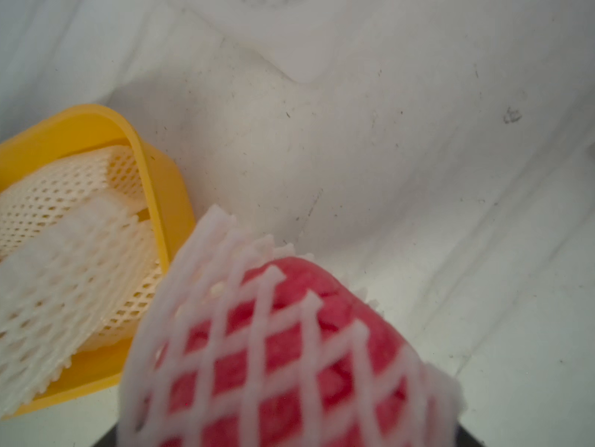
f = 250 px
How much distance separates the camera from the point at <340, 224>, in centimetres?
19.2 centimetres
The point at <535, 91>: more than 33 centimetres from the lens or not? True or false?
false
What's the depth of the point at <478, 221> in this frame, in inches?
7.1 inches
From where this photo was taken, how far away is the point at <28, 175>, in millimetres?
174 millimetres
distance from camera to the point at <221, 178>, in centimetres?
20.7 centimetres
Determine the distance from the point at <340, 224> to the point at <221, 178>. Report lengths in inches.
4.1 inches
